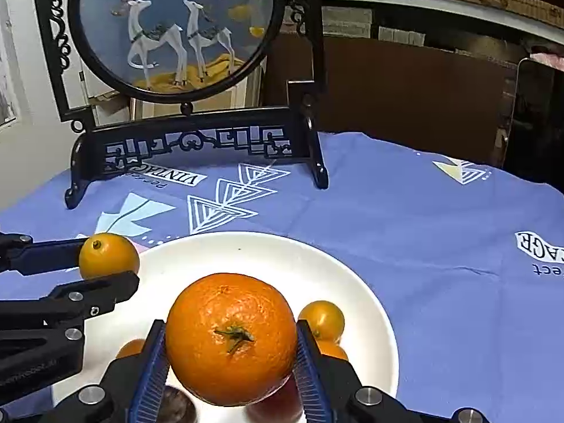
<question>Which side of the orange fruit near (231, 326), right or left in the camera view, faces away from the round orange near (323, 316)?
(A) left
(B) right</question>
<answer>A</answer>
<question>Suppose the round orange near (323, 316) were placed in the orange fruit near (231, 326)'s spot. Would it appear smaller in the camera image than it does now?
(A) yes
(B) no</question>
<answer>B</answer>
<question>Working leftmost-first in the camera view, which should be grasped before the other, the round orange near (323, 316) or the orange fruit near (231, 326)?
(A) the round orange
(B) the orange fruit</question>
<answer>B</answer>
